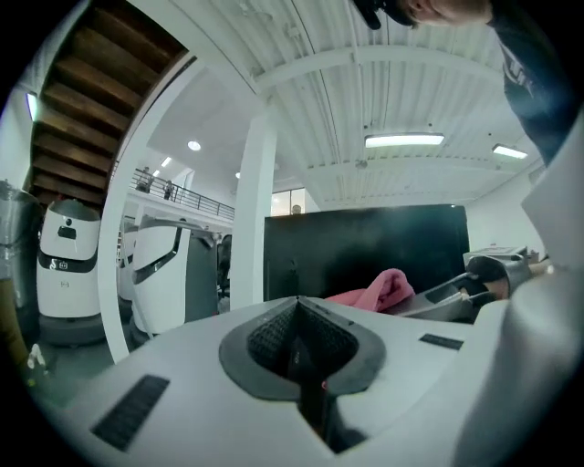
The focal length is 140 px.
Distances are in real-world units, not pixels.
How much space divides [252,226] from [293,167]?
1.74 meters

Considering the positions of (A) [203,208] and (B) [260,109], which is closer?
(B) [260,109]

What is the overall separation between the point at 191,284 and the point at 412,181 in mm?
4676

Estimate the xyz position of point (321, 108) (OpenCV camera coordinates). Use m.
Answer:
(0.345, -1.545, 1.436)

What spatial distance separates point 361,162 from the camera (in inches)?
76.39

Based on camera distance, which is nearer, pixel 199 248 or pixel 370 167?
pixel 199 248

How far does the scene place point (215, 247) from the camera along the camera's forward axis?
3.754ft

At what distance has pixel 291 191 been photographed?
23.305 ft

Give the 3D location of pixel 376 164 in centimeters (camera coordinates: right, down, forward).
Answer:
(155.6, -121.5, 227.5)

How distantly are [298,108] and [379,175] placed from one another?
2.40 m

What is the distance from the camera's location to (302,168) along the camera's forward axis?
8.023ft

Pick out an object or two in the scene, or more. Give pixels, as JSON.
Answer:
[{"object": "fridge", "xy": [366, 246]}, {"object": "cloth", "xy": [375, 290]}]

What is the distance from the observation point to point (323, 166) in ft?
8.73

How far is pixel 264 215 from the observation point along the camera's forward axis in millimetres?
1134

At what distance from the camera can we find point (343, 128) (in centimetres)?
171.0

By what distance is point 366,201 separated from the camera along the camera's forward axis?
410.8 cm

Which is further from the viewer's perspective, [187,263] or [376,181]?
[376,181]

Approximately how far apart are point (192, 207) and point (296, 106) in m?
6.20
